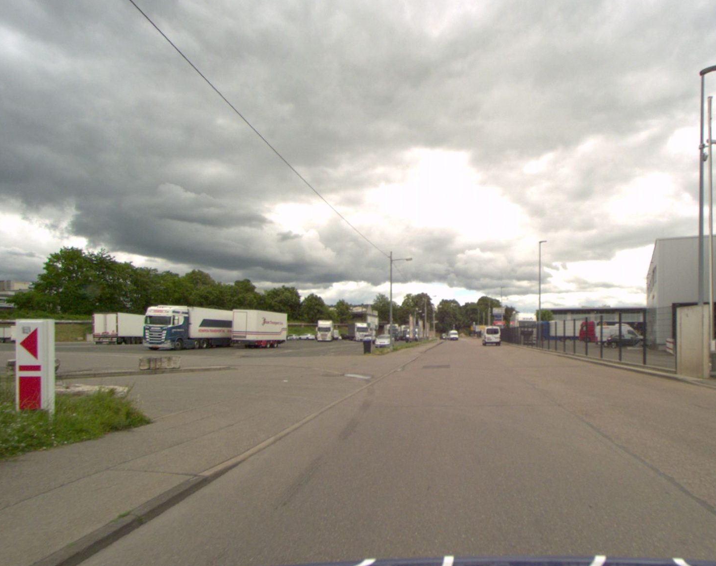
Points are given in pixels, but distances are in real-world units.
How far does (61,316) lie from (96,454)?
317 feet

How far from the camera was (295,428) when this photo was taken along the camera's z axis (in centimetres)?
811

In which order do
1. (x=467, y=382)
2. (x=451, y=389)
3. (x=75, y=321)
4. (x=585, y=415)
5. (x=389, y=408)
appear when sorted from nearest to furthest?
1. (x=585, y=415)
2. (x=389, y=408)
3. (x=451, y=389)
4. (x=467, y=382)
5. (x=75, y=321)

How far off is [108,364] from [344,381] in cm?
1699

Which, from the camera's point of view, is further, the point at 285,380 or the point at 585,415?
the point at 285,380

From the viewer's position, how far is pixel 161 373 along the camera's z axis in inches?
731

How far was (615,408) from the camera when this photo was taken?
26.5 feet

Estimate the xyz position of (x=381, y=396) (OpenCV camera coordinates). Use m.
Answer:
(0.72, 3.02, 11.77)

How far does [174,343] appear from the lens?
4265 centimetres

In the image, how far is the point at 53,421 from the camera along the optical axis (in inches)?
255

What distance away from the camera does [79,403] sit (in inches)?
301

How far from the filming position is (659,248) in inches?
1344

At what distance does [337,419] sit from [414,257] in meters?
29.0

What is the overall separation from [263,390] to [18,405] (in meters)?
6.87

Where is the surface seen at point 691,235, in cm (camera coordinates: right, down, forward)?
(2764, -409, 3288)

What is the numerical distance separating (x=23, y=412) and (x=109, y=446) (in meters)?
1.13

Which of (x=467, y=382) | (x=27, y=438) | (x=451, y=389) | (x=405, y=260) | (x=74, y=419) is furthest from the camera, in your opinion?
(x=405, y=260)

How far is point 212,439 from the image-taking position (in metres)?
7.28

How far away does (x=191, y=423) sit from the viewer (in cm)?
873

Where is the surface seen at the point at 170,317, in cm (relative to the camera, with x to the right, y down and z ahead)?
(-1535, 324, 4262)

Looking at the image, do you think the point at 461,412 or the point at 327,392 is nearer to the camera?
the point at 461,412

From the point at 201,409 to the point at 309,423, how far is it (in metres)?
2.85

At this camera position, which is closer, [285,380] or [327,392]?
[327,392]
